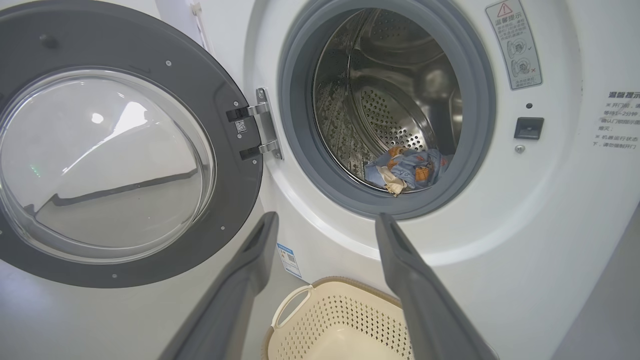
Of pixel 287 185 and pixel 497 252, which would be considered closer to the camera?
pixel 497 252

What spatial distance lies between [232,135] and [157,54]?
0.514 ft

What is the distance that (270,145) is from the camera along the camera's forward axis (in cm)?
47.4

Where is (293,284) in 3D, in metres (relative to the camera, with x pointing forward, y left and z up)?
(0.674, 0.070, -0.294)

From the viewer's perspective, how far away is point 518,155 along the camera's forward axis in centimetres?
24.7

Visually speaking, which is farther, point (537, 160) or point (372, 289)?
point (372, 289)

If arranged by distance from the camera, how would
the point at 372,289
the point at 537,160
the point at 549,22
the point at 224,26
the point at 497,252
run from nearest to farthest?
the point at 549,22
the point at 537,160
the point at 497,252
the point at 224,26
the point at 372,289

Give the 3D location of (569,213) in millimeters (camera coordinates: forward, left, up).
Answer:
(224, -243, -33)

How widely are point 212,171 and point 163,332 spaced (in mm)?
513

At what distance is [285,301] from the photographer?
0.45 metres

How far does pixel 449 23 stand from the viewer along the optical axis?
0.23 meters

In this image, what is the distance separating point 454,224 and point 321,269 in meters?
0.33

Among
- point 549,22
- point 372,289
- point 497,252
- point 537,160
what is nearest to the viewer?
point 549,22

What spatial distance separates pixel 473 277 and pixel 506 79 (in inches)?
9.82

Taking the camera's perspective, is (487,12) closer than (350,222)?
Yes

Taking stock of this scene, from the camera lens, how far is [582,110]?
0.620 feet

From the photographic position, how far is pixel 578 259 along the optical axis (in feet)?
0.77

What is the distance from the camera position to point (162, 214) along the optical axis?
0.41 metres

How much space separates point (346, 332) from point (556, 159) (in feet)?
1.61

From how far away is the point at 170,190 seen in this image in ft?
1.30

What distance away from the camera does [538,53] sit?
202 mm

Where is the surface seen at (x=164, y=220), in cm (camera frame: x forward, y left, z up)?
(41.2, 26.4, -7.1)

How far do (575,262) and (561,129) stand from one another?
142 mm
